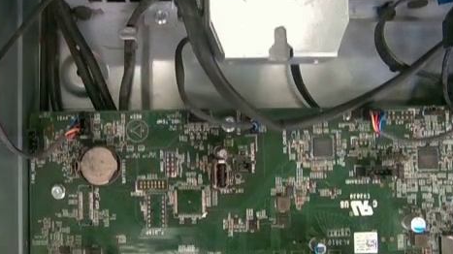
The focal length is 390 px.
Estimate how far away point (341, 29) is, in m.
0.132
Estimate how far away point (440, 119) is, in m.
0.212
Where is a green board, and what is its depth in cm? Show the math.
Location: (199, 194)
Endpoints: (30, 231), (439, 238)
Apparent size = √((439 - 30)² + (238 - 231)²) = 409 px
Physical size ≈ 22.5 cm
Depth = focal length × physical size / apparent size = 390 × 22.5 / 409 = 21.5 cm
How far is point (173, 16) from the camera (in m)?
0.226
